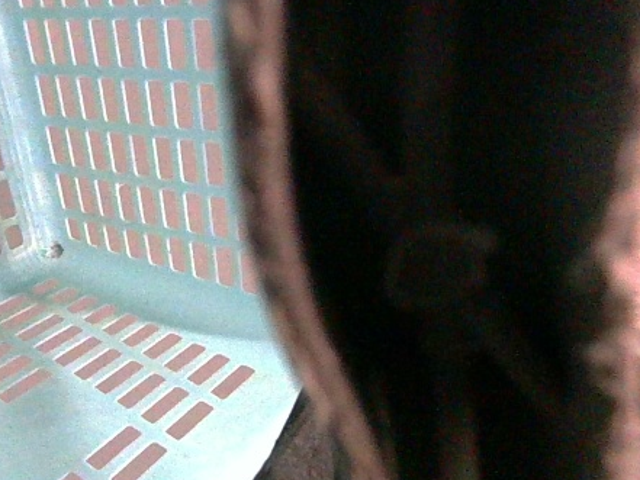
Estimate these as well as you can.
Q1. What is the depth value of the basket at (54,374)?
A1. 255 mm

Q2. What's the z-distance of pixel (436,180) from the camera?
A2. 75 mm

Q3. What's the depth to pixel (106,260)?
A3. 309 mm

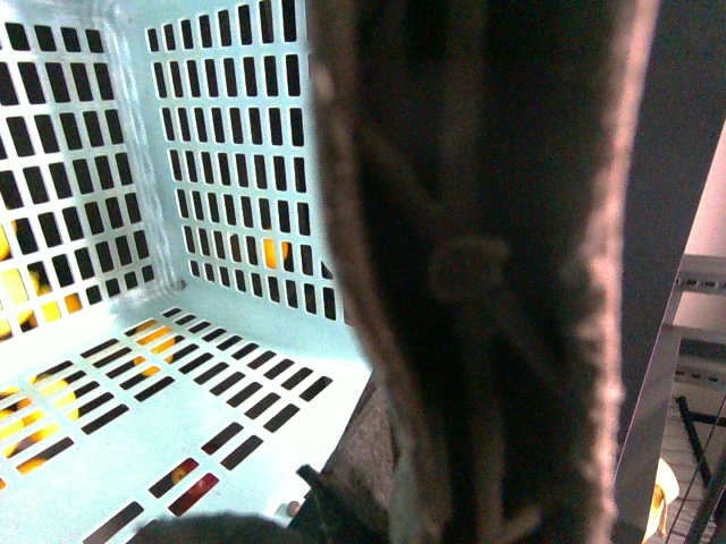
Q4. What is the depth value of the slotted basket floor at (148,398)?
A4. 259 mm

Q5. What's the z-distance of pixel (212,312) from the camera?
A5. 317 mm

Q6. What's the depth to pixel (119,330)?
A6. 306 mm

